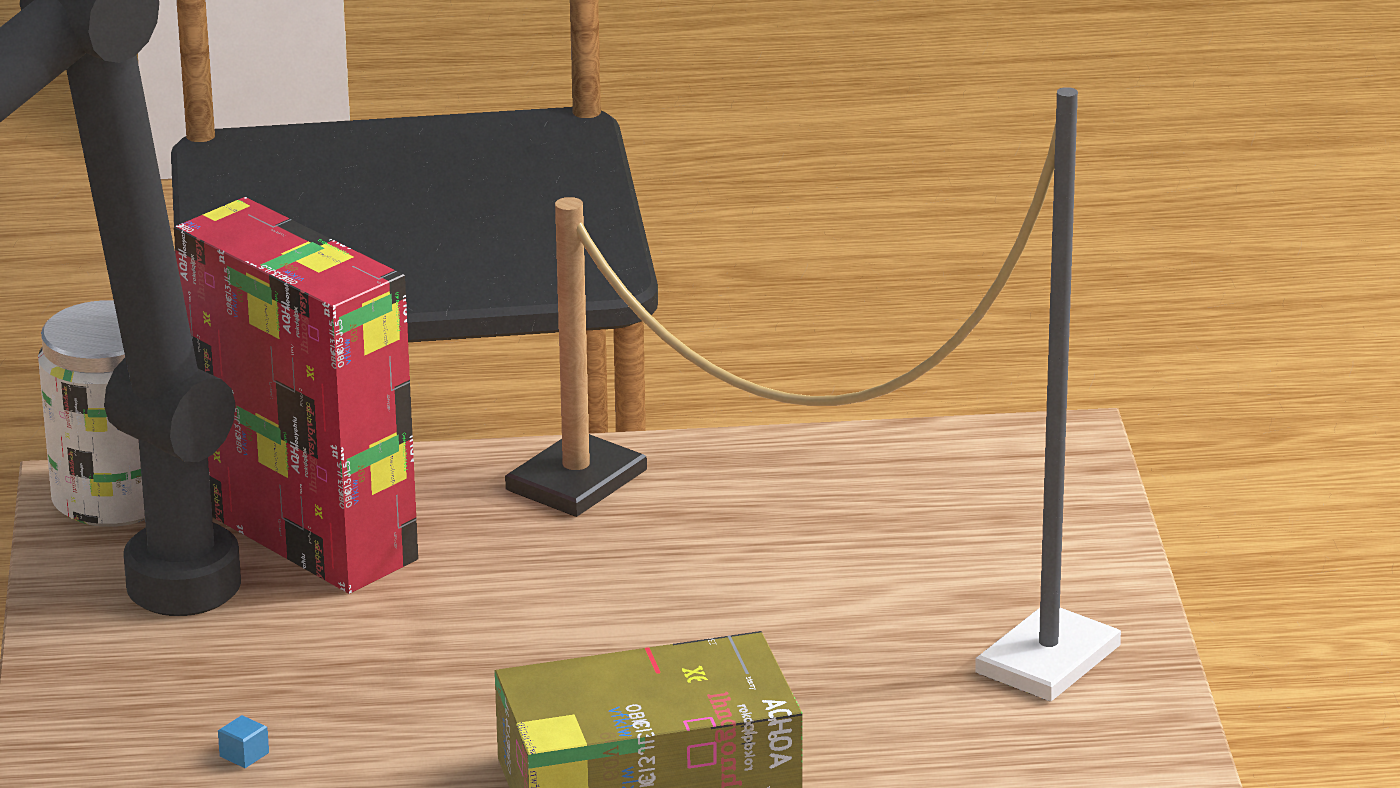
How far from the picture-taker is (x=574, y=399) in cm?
310.6

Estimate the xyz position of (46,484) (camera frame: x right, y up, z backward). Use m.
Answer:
(-0.459, -0.064, -3.154)

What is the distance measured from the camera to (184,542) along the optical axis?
2.988 metres

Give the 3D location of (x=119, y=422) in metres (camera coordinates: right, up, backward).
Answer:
(-0.382, -0.019, -2.958)

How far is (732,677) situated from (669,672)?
0.040 m

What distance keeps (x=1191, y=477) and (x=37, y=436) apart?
4.036 ft

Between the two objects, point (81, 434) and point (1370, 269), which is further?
point (1370, 269)

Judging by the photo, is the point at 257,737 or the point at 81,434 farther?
the point at 81,434

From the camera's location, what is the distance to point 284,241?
2.994 meters

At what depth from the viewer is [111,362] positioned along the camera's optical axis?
3038mm

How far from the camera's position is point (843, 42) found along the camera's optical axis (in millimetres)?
5659

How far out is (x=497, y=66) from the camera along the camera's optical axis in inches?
220.76

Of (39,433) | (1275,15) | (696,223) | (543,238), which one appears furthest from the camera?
(1275,15)

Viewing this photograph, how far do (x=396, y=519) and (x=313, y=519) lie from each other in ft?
0.184

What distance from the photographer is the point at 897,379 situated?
2.919 metres

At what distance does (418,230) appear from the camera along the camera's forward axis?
166.13 inches

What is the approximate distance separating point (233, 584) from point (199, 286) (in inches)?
7.93

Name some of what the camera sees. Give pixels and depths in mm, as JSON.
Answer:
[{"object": "box", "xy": [305, 391], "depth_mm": 2972}]
